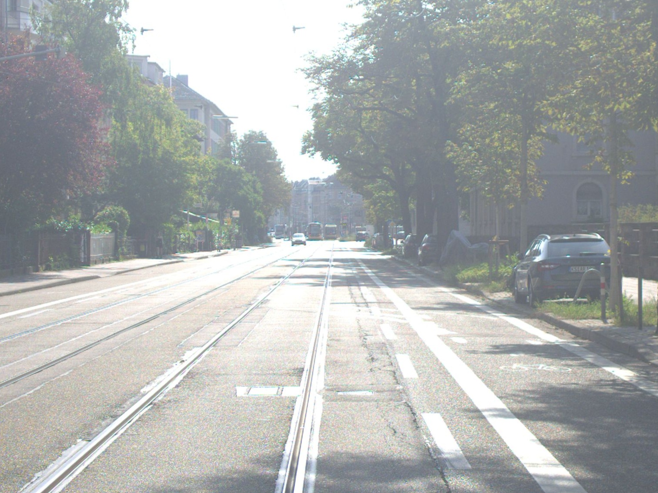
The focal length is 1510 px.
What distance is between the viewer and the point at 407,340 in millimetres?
23297

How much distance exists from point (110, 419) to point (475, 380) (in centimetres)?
506

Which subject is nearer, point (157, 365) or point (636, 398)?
point (636, 398)

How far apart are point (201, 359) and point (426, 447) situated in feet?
28.3

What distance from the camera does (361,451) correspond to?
1115 centimetres

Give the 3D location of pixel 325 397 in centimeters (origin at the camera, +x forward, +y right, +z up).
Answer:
(1483, -3, -148)

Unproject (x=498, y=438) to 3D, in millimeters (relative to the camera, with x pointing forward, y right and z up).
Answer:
(11971, 1346, -1518)

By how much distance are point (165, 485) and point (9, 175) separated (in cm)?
4414

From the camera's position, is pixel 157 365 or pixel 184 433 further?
pixel 157 365

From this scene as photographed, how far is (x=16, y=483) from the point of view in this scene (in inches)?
378

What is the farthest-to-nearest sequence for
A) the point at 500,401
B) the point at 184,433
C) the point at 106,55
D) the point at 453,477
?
the point at 106,55, the point at 500,401, the point at 184,433, the point at 453,477

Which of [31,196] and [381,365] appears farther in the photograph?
[31,196]

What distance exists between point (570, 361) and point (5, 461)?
10.5 meters

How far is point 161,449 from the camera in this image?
11148 millimetres

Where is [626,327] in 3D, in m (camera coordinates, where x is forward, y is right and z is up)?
(22.81, 4.50, -1.22)

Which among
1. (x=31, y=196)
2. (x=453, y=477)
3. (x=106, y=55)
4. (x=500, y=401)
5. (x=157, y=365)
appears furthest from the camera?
(x=106, y=55)

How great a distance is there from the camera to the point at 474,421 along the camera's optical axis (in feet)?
42.5

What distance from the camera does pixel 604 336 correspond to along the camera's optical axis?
75.5 ft

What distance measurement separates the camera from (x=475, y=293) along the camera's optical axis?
1638 inches

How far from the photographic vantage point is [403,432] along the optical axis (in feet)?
40.3

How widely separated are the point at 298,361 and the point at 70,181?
3725 cm

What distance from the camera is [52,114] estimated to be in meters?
55.0

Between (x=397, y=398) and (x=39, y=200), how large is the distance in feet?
136
